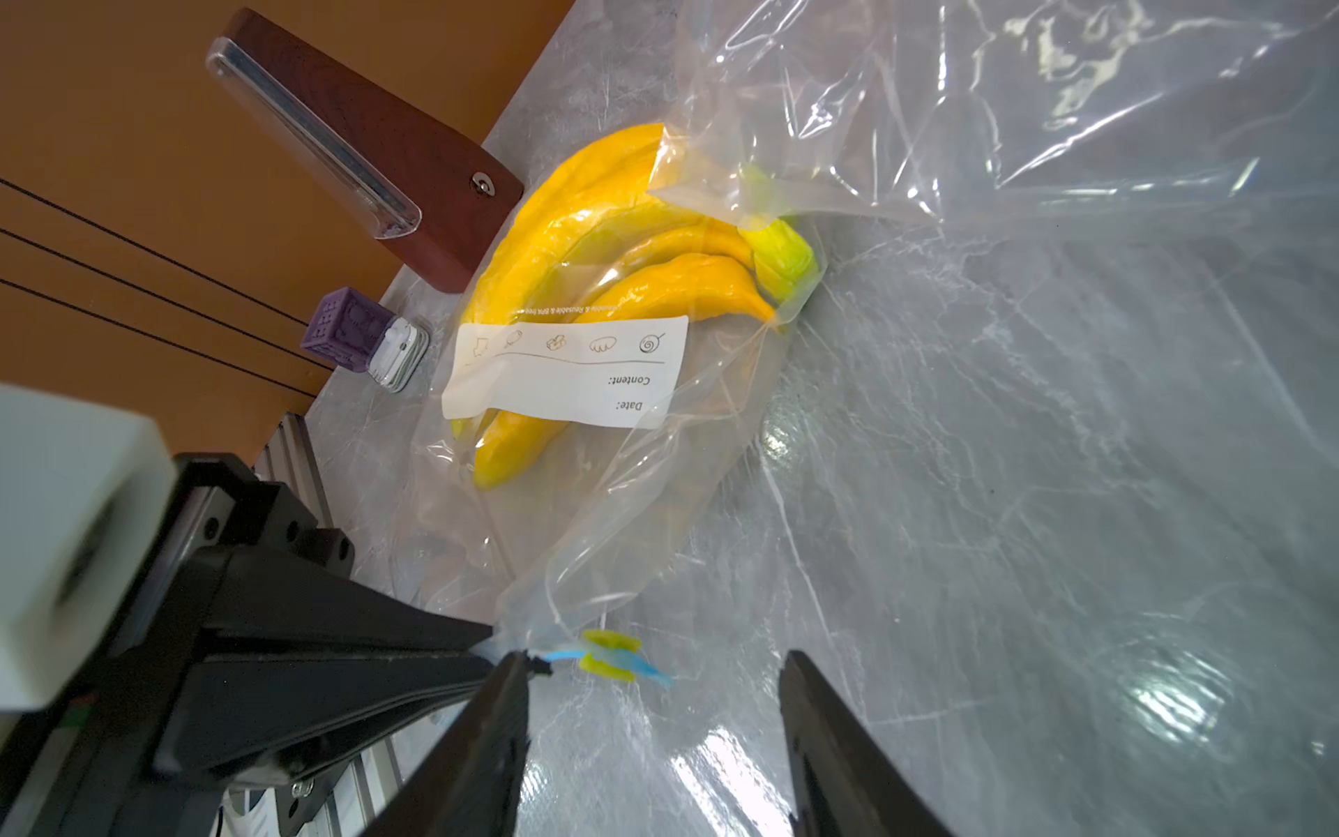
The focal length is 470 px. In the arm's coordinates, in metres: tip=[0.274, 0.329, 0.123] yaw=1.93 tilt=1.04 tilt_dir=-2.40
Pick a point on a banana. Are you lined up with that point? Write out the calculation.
Banana: at (699, 286)
Spot straight below the gripper: (809, 672)
Error right in the image ≈ -0.017 m
Error up in the image ≈ 0.146 m
Image right, in the arm's axes = (cos(yaw), sin(yaw)) = (cos(1.93), sin(1.93)) = (-0.352, 0.936)
Image up, in the arm's axes = (-sin(yaw), cos(yaw)) = (-0.936, -0.352)
Move = error right × image right + error up × image up = -0.017 × (-0.352, 0.936) + 0.146 × (-0.936, -0.352) = (-0.131, -0.067) m
New position = tip + move = (0.274, 0.329) + (-0.131, -0.067) = (0.143, 0.262) m
Distance to move = √((-0.131)² + (-0.067)²) = 0.147 m
Lined up (within 0.02 m)? 0.147 ≥ 0.02, so no
